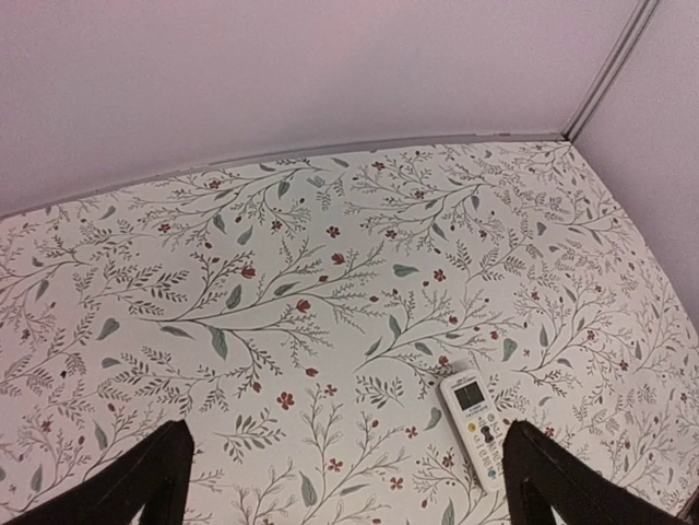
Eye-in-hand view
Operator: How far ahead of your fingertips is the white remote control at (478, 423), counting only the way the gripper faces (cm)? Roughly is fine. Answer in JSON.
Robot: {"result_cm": 17}
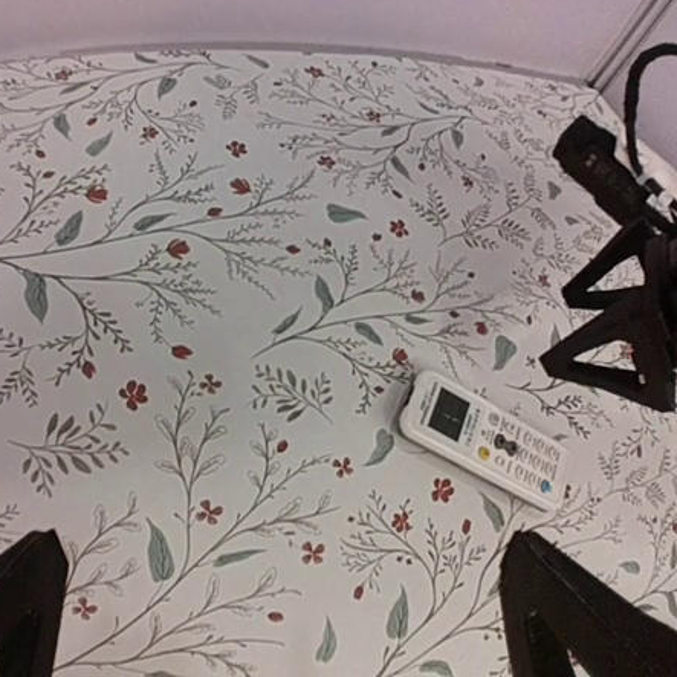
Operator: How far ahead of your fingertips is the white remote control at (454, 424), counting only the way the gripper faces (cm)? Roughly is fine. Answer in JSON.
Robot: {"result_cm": 18}
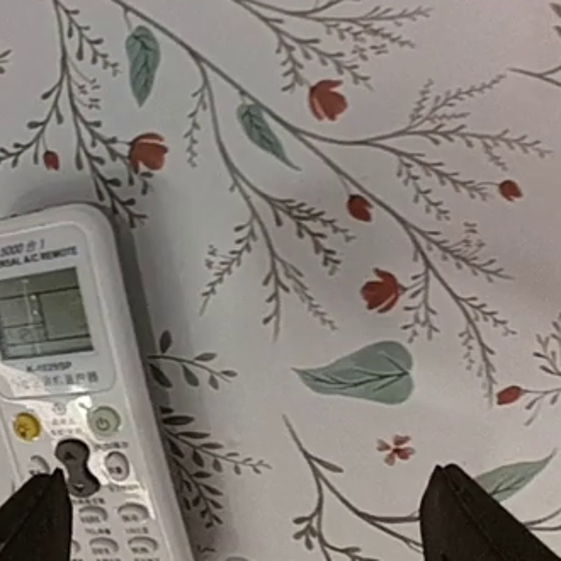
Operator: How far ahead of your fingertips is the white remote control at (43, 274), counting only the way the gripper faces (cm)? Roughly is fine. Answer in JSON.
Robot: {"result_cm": 6}
